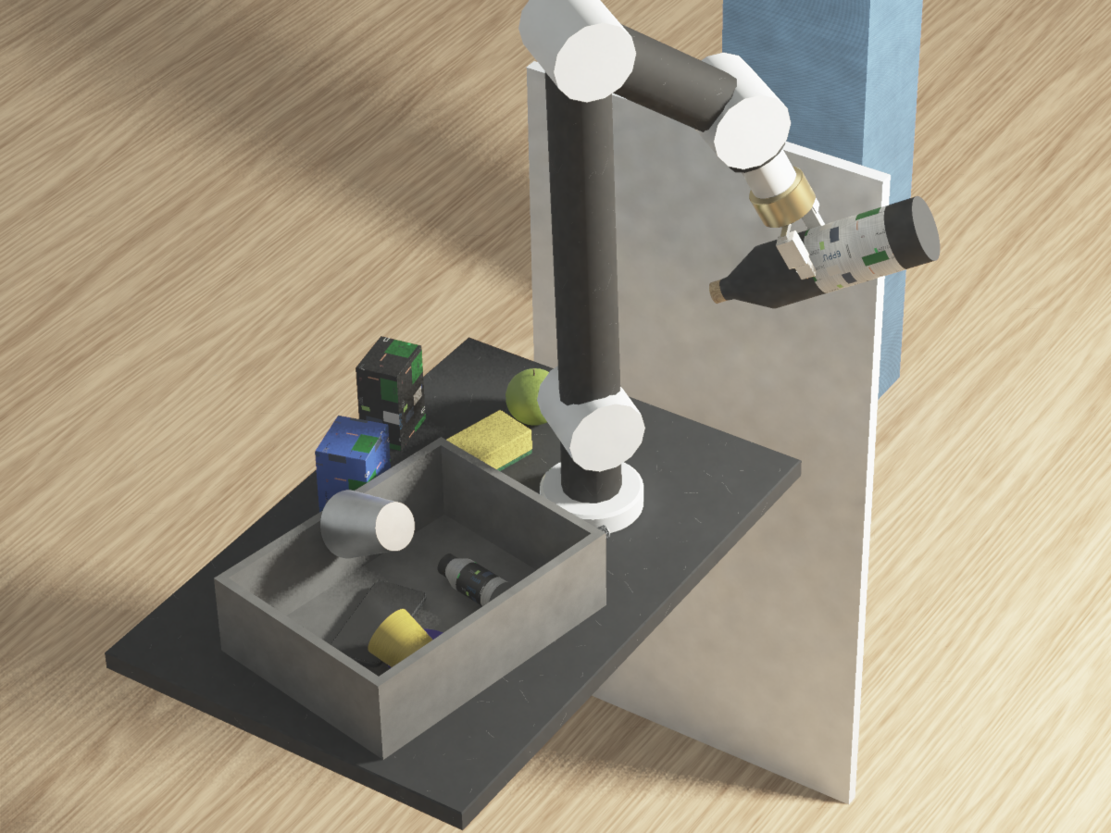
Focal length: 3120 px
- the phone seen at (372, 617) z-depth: 13 feet.
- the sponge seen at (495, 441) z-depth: 14 feet.
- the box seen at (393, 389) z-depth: 14 feet.
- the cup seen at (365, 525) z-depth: 13 feet.
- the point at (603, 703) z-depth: 17 feet.
